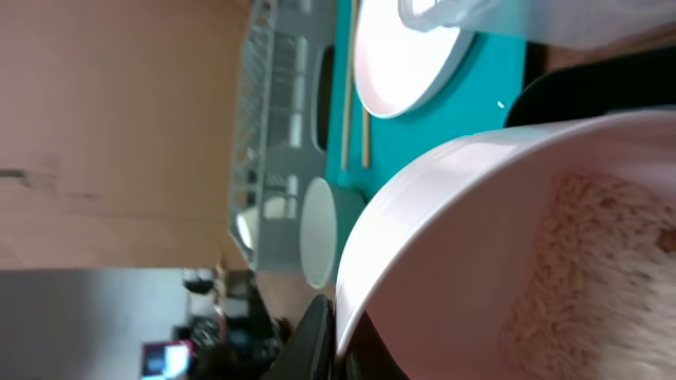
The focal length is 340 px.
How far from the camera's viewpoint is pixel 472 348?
0.440 feet

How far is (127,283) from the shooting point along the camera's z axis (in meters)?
2.929

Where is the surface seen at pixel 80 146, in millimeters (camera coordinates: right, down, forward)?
(-657, -110, 877)

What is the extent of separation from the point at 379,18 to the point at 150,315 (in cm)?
337.6

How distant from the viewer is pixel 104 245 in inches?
35.86

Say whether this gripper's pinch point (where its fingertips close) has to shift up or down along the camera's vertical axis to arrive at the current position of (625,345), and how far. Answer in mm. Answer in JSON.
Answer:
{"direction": "down", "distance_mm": 24}

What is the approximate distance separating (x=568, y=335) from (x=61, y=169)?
3.557 ft

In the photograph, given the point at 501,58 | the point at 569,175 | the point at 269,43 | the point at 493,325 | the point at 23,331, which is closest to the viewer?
the point at 569,175

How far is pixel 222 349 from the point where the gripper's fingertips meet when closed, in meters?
0.473

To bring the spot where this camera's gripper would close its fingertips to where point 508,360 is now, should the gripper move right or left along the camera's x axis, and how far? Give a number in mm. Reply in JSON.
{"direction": "right", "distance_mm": 69}

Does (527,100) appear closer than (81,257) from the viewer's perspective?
Yes

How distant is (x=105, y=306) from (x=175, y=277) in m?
0.601

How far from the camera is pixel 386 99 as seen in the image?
1.053 feet

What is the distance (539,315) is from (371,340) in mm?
99

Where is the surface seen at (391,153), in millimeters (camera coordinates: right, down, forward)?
(55, -34, 332)

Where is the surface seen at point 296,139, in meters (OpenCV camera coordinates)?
(-0.052, -0.065, 0.458)

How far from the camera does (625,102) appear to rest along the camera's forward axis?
14.0 cm

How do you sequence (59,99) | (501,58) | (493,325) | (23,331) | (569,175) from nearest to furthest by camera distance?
(569,175) → (493,325) → (501,58) → (59,99) → (23,331)

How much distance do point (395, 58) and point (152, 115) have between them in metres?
0.826

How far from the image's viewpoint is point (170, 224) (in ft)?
3.170

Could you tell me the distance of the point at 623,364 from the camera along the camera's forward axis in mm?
127

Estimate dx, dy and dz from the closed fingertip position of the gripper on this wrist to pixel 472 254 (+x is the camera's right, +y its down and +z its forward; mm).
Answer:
(51, -10, 31)

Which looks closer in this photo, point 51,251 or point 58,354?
point 51,251

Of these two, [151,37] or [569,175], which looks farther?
[151,37]

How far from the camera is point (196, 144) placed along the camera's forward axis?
97.6 cm

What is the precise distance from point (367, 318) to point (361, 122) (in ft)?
1.121

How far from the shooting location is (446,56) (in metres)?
0.233
